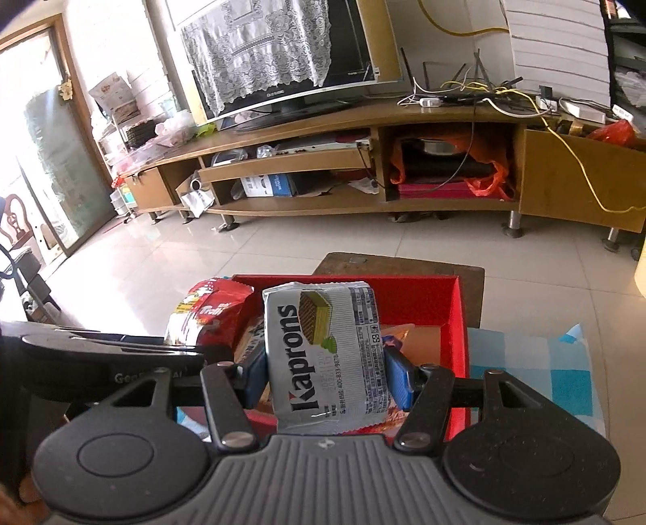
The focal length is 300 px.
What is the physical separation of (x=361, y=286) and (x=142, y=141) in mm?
1842

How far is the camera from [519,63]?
2.106 ft

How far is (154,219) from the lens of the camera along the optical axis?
64.85 inches

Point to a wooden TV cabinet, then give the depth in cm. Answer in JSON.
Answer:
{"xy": [363, 117], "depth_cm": 73.4}

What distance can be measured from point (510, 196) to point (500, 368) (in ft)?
2.141

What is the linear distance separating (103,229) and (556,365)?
2879mm

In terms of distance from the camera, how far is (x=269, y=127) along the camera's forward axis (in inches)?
37.37

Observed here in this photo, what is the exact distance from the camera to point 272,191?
108.4cm

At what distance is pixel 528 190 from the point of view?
2.047 ft

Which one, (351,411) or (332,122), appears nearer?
(351,411)

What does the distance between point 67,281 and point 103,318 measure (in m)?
0.985

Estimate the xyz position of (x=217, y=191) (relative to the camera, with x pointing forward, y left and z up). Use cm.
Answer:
(114.5, 44.6, 36.9)

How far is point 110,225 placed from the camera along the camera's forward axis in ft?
6.725

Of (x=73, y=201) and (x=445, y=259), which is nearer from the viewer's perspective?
(x=445, y=259)

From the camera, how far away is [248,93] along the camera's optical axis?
37.75 inches

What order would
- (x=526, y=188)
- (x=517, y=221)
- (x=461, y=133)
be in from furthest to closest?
(x=517, y=221) > (x=461, y=133) > (x=526, y=188)

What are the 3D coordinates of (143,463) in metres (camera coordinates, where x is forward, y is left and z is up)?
(0.042, 0.035, -0.035)

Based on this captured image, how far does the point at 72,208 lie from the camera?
187.1cm
